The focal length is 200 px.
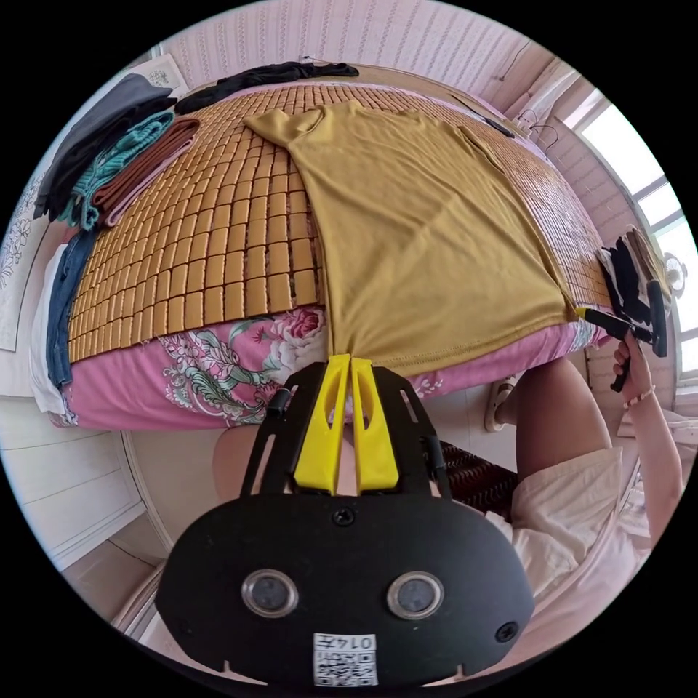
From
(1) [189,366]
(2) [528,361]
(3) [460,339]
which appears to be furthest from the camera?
(2) [528,361]

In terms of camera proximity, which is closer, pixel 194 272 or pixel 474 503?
pixel 194 272

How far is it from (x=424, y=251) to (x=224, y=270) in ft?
0.86

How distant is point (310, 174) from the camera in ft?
0.78

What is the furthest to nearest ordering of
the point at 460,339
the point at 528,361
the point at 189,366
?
the point at 528,361
the point at 460,339
the point at 189,366

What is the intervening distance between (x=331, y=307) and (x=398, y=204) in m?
0.20

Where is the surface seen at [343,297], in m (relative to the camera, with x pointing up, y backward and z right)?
(0.065, -0.225, -0.008)

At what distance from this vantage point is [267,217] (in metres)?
0.23

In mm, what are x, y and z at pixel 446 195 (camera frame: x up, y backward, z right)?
(283, -271, 168)

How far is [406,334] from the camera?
233mm

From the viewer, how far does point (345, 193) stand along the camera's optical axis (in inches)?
9.50

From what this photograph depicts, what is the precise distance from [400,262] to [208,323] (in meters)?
0.24

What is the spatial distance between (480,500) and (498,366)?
0.30 m

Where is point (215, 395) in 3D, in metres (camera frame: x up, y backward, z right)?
(-0.047, -0.205, -0.157)

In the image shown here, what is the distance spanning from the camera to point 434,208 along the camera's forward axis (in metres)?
0.26

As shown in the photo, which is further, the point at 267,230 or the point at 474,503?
the point at 474,503

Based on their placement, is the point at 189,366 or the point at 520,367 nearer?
the point at 189,366

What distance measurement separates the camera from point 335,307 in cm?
22.1

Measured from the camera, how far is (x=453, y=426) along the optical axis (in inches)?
33.84

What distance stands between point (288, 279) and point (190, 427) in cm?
23.1

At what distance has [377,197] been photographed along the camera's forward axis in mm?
249

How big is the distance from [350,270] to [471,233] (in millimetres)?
227

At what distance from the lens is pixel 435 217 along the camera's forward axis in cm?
25.9
